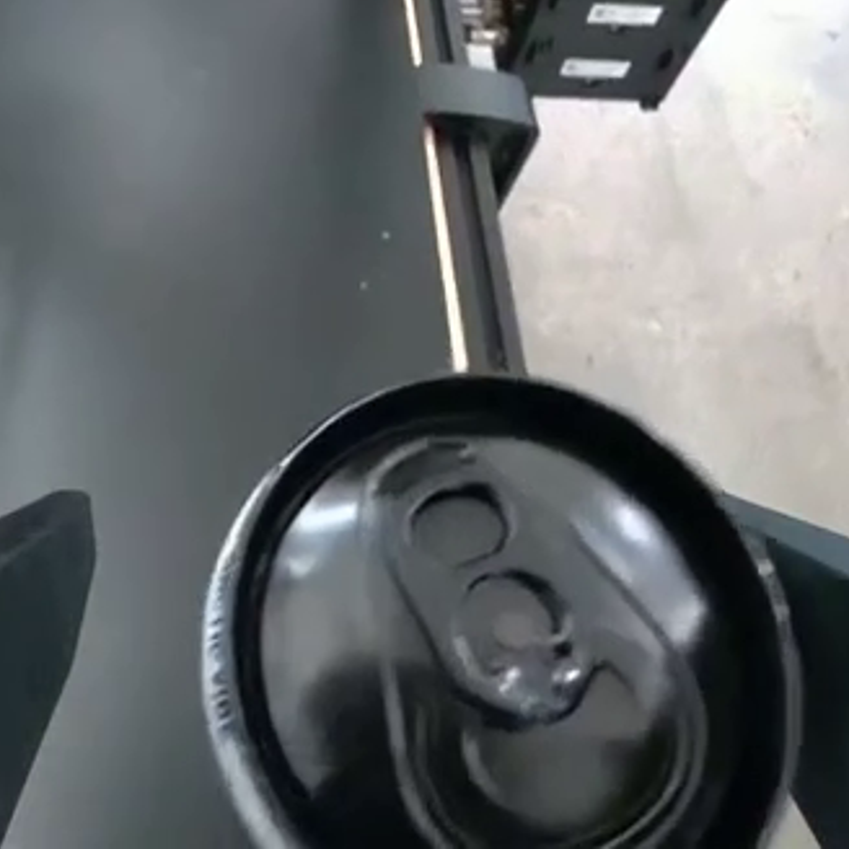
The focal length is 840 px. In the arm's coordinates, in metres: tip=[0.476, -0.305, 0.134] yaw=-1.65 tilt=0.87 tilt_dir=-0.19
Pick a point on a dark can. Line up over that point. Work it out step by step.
Dark can: at (503, 666)
Where the gripper would land: (395, 536)
Gap right in the picture ≈ 0.003 m
Gap up in the picture ≈ -0.023 m
Picture right, in the arm's axes = (cos(yaw), sin(yaw)) = (cos(-1.65), sin(-1.65)) = (-0.079, -0.997)
Picture up, in the arm's axes = (-sin(yaw), cos(yaw)) = (0.997, -0.079)
Move = gap right * picture right + gap up * picture up = 0.003 * (-0.079, -0.997) + (-0.023) * (0.997, -0.079) = (-0.023, -0.001) m
Target = tip + move = (0.476, -0.305) + (-0.023, -0.001) = (0.453, -0.306) m
Length of the move = sqrt((-0.023)^2 + (-0.001)^2) = 0.023 m
Already lined up (within 0.02 m)? 0.023 >= 0.02, so no
